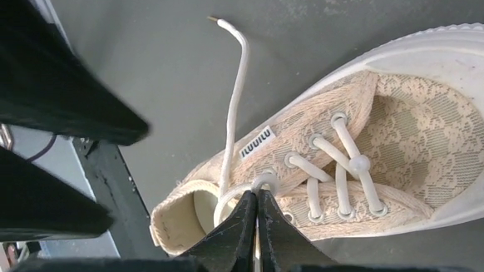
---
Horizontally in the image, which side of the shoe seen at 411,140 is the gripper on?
Left
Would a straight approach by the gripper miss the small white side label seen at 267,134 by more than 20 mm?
No
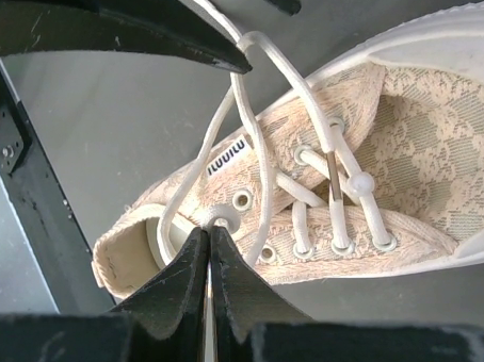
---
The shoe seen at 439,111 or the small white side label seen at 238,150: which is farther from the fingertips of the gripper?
The shoe
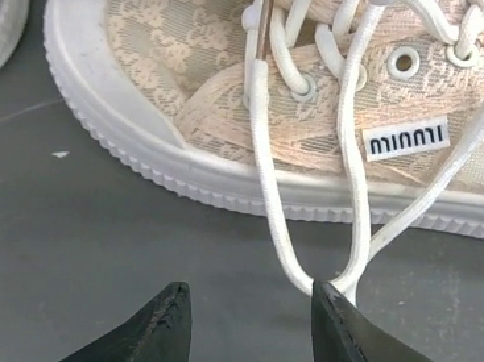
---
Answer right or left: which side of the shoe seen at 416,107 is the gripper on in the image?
Left
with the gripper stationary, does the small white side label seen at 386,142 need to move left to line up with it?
Yes
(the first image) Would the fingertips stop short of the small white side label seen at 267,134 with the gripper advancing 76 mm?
No
